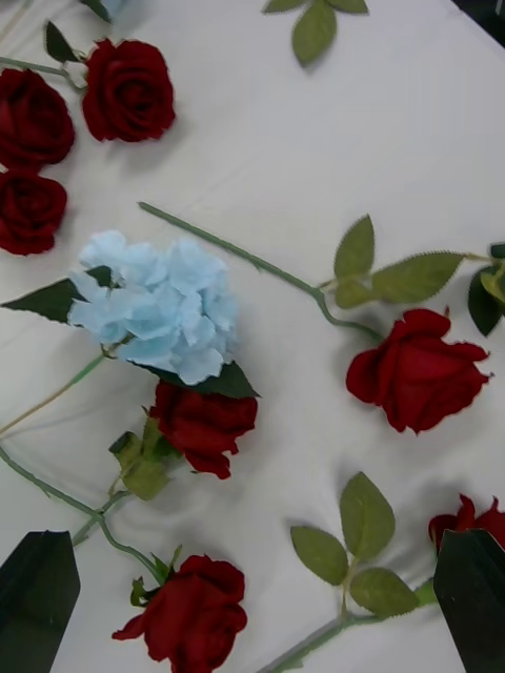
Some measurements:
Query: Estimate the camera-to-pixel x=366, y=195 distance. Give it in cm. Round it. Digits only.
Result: 37
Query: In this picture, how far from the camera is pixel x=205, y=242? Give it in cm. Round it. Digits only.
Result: 39
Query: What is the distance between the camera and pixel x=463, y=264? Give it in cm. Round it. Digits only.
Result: 35
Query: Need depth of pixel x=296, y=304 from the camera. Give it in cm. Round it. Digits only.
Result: 37
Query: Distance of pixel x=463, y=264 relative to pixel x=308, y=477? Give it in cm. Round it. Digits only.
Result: 22
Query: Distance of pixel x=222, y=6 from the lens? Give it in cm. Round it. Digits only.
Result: 43
